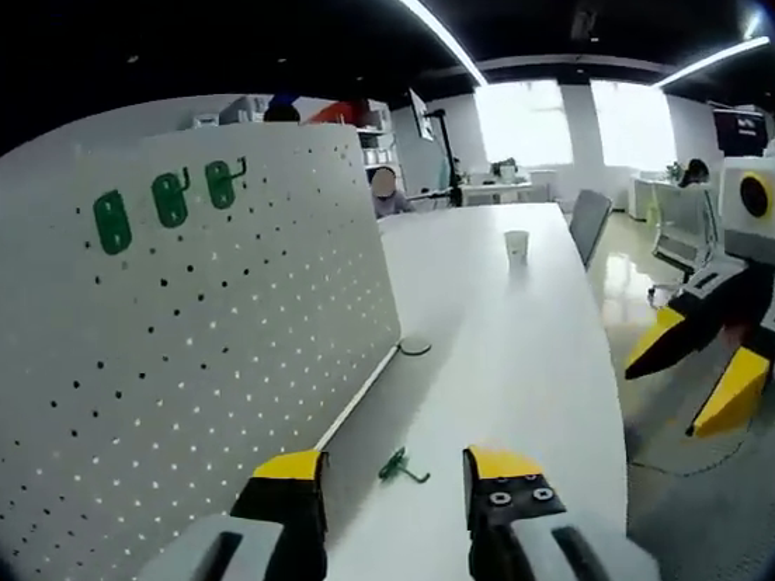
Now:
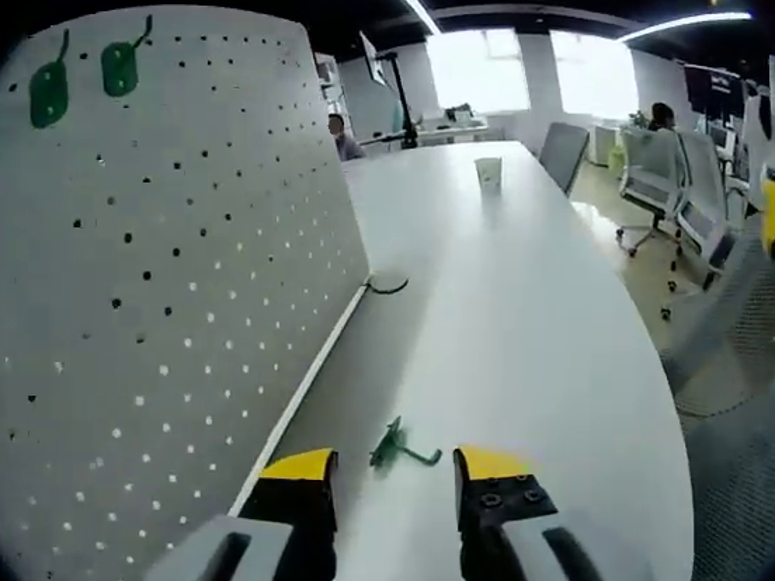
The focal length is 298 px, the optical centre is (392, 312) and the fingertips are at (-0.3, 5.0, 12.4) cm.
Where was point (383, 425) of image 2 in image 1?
[391, 452]
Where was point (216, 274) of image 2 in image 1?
[263, 328]
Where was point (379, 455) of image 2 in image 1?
[384, 474]
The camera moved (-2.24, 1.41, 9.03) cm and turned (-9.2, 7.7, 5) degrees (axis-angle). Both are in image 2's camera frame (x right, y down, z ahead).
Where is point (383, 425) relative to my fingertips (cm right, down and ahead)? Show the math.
Match in image 1: (391, 452)
Lens distortion: too large to triangulate
Depth by eye ≈ 23.0 cm
Right of the camera ≈ -0.7 cm
Down from the camera ≈ 9.1 cm
Offset = (right, down, depth) - fingertips = (-0.7, 9.1, 23.0) - (-0.3, 5.0, 12.4) = (-0.4, 4.1, 10.6) cm
Between the fingers? no
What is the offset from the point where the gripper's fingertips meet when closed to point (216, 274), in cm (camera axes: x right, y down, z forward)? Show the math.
Match in image 1: (263, 328)
Lens distortion: too large to triangulate
Depth by eye ≈ 17.8 cm
Right of the camera ≈ -12.0 cm
Down from the camera ≈ -2.6 cm
Offset = (right, down, depth) - fingertips = (-12.0, -2.6, 17.8) - (-0.3, 5.0, 12.4) = (-11.7, -7.6, 5.4) cm
Between the fingers? no
